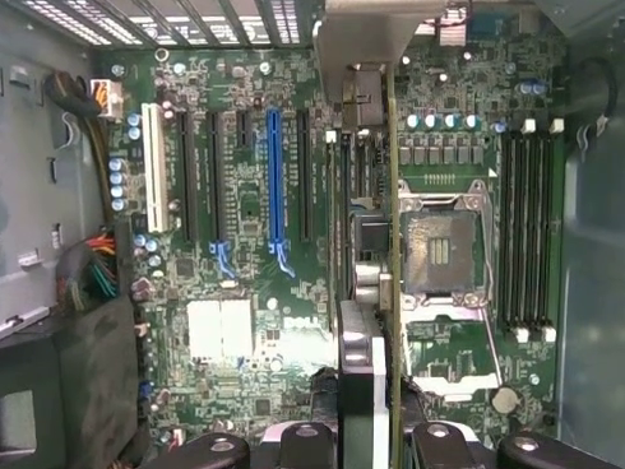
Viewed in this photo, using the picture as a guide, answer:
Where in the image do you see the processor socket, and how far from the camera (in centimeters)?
[444, 247], 35.6 centimeters

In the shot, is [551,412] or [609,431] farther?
[551,412]

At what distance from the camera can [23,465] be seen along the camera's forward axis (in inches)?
9.46

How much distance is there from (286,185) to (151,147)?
94 millimetres

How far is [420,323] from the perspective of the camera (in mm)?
360

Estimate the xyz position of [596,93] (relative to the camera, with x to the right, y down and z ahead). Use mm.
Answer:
(179, -89, 306)

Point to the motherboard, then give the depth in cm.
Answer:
(228, 325), 36.0 cm

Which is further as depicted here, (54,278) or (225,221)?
(225,221)

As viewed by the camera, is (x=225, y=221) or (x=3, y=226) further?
(x=225, y=221)

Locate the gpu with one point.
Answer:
[365, 310]

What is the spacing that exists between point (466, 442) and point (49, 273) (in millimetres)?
262

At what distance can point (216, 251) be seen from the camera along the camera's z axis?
1.157ft

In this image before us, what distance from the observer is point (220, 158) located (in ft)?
1.15

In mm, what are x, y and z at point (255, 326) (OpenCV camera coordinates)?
(-41, 67, 365)

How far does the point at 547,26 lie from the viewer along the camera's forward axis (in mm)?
325

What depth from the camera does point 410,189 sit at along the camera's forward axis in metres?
0.35

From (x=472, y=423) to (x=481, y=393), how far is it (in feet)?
0.08

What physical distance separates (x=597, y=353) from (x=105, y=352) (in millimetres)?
305

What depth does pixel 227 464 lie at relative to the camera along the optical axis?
0.307 feet

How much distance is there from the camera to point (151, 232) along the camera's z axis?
0.35 meters
